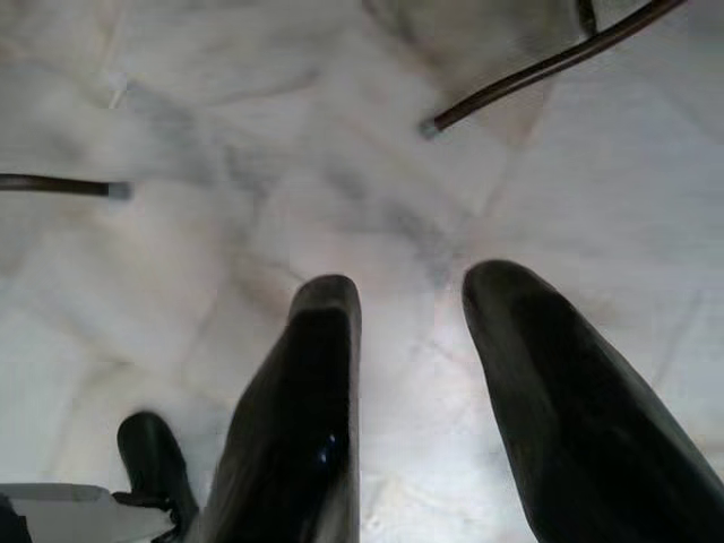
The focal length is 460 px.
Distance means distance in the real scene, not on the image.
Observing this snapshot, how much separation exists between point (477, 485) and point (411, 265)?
307mm

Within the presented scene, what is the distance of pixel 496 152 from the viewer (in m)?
0.64

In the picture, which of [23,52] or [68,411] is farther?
[23,52]

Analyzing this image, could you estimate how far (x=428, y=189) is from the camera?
0.63 metres

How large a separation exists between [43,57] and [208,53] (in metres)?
0.29

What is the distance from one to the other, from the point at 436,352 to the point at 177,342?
353 millimetres

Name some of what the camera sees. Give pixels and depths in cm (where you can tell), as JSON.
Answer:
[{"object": "pale floor", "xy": [226, 92]}, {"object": "table leg", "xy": [532, 72], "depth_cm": 62.7}]

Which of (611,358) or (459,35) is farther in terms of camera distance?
(459,35)

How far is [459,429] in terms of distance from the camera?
1.995ft

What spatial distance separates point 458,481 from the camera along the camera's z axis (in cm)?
60.4

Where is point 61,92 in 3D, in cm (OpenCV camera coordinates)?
(-50.6, -28.8, 75.6)

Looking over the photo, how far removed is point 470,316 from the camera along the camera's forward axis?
98mm

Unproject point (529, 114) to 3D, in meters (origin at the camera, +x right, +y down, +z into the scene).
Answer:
(0.238, -0.215, 0.652)

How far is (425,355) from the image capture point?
0.62 metres

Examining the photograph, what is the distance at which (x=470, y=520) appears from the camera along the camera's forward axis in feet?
1.98

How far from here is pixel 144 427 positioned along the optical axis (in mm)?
587

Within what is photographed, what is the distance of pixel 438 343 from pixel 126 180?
0.51 meters
